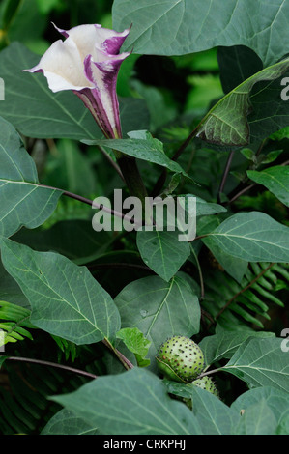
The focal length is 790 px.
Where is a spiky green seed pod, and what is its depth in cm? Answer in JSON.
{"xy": [180, 359], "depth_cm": 64.6}
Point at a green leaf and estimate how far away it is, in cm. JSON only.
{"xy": [130, 407], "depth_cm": 53.1}
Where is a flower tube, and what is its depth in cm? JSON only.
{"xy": [88, 70], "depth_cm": 65.7}
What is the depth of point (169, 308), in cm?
70.6
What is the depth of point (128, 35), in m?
0.66
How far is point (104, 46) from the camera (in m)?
0.65
